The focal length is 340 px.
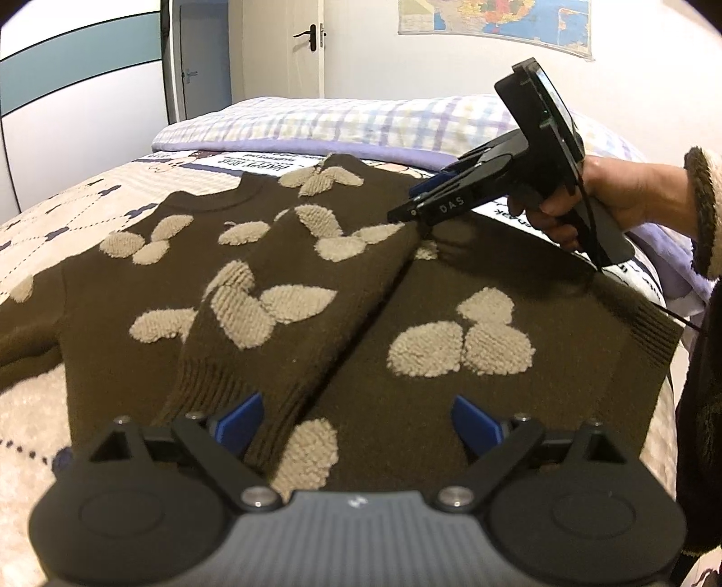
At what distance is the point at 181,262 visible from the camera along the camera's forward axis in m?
0.261

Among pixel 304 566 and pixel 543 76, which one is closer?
pixel 304 566

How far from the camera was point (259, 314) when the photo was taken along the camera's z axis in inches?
7.60

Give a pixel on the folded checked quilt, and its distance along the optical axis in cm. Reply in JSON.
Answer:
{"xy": [361, 122], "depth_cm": 55.0}

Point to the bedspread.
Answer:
(72, 212)

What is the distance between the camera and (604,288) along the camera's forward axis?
21.8 centimetres

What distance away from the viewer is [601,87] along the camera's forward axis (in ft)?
2.956

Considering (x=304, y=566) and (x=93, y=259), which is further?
(x=93, y=259)

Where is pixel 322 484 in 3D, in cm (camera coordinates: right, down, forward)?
(-1.4, 6.6, 12.2)

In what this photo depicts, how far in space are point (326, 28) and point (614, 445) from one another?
227.3 cm

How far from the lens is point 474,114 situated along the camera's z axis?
45.2 cm

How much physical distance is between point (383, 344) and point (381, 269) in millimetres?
64

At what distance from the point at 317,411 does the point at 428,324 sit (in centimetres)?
8.6

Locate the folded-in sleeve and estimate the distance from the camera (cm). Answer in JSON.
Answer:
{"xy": [271, 325], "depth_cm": 19.0}

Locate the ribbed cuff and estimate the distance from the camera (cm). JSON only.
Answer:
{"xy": [212, 384], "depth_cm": 15.1}

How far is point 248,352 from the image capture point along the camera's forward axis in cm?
17.2

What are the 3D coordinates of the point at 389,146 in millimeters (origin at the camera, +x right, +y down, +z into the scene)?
(54, -296, 526)

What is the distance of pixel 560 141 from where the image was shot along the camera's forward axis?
163mm

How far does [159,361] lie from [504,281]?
0.239 meters

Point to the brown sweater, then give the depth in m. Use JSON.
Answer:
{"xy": [315, 280], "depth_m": 0.226}

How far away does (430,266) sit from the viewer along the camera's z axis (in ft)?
0.828

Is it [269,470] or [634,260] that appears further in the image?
[634,260]
